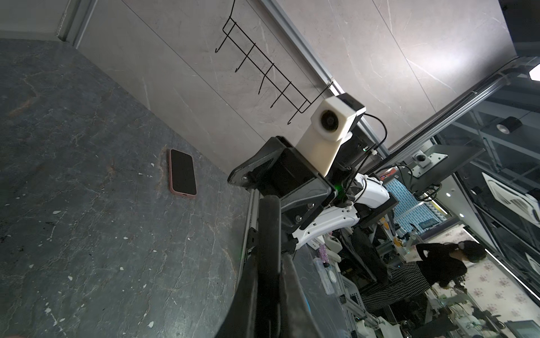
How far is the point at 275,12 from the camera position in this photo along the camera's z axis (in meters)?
0.530

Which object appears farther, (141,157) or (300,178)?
(141,157)

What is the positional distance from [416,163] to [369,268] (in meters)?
1.178

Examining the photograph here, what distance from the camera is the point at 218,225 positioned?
1.764 ft

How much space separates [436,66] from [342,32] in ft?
1.067

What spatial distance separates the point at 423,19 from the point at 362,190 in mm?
526

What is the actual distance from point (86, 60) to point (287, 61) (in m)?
0.597

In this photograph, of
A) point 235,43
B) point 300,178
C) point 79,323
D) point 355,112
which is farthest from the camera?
point 235,43

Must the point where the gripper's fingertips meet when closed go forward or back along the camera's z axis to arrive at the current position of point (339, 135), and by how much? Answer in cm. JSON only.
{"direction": "forward", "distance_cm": 8.8}

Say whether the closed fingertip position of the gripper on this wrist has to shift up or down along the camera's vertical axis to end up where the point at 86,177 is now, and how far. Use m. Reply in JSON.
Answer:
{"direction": "up", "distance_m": 0.023}

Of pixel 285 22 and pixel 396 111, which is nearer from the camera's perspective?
pixel 285 22

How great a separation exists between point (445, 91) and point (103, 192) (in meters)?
0.992

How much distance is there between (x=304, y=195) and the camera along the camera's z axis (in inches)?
7.37

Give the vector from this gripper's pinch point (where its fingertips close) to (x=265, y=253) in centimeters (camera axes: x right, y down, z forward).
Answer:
(-0.2, -1.4, -1.5)

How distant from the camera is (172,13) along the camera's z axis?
0.557 m

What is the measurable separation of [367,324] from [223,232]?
717 mm

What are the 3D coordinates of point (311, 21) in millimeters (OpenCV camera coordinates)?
(125, -385, 556)

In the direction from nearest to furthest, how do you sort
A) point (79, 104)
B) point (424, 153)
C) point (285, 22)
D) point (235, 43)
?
point (79, 104) < point (285, 22) < point (235, 43) < point (424, 153)

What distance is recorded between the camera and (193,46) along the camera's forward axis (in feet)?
1.950

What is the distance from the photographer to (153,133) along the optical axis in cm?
57.0

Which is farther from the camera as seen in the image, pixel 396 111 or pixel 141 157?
pixel 396 111

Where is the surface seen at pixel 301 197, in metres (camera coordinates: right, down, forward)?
(0.032, 0.033, 0.185)

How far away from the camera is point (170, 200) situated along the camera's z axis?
467 millimetres

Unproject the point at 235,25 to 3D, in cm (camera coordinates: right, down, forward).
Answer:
(-10.0, -37.9, 56.3)

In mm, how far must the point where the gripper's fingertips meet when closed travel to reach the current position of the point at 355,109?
150

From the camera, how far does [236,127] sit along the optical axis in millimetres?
708

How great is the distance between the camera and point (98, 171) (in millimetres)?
384
